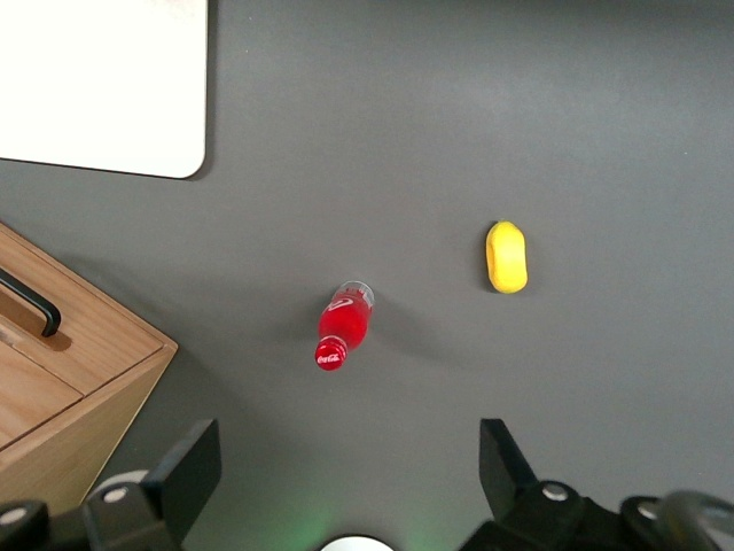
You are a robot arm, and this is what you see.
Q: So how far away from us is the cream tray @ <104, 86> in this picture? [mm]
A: about 538 mm
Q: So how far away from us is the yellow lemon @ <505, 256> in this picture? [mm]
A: about 502 mm
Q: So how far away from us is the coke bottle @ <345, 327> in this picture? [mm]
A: about 442 mm
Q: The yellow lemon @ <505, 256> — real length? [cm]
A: about 8.4 cm
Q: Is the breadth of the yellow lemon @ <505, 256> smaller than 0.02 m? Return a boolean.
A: false
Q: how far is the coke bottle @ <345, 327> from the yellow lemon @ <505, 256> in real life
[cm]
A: about 20.1 cm
